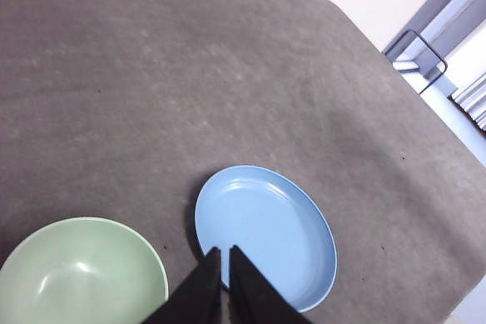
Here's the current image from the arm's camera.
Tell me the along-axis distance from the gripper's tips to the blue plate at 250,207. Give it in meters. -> Approximately 0.351 meters
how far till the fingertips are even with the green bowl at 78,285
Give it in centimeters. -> Approximately 19.6 centimeters
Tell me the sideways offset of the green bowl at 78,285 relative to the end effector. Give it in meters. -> Left by 0.142 meters
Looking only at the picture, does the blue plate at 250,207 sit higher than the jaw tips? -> Yes
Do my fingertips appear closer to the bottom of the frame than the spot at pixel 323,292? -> No
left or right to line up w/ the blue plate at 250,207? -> Right
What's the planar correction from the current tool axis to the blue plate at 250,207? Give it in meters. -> Right by 0.031 meters and down by 0.158 meters
